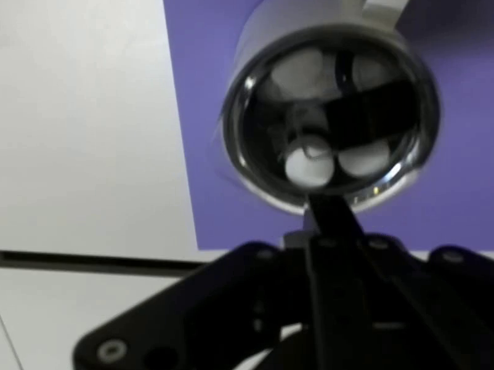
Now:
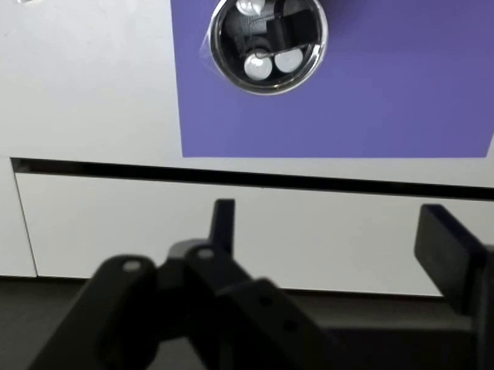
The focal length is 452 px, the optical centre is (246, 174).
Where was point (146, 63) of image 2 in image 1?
[141, 132]
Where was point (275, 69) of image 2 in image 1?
[339, 172]
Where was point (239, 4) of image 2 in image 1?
[276, 75]
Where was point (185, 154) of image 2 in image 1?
[200, 247]
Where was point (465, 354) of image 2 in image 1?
on the gripper
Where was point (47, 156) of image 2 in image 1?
[18, 248]
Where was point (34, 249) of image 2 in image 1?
[16, 348]
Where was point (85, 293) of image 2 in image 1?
on the gripper
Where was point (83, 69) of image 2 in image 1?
[53, 142]
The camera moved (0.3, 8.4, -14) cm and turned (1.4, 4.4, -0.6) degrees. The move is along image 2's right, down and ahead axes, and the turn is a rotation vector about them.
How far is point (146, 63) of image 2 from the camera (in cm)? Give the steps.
In image 1: (141, 132)
Lens distortion: small
Without the rotation = (141, 132) rotated by (-1.4, -4.4, 0.6) degrees = (104, 141)
Disparity in y = 141 - 63 = 78 px
Pixels from centre = 141 - 174 = -33 px
Depth = (focal length · move down - pixels from centre · move ahead) / disparity = (452 · 8.4 - (-33) · (-14)) / 78 = (3796.8 - 462) / 78 = 3334.8 / 78 = 42.8 cm
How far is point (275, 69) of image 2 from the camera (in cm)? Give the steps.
In image 1: (339, 172)
Lens distortion: small
Without the rotation = (339, 172) rotated by (-1.4, -4.4, 0.6) degrees = (303, 184)
Disparity in y = 184 - 69 = 115 px
Pixels from centre = 184 - 174 = 10 px
Depth = (focal length · move down - pixels from centre · move ahead) / disparity = (452 · 8.4 - 10 · (-14)) / 115 = (3796.8 - (-140)) / 115 = 3936.8 / 115 = 34.2 cm
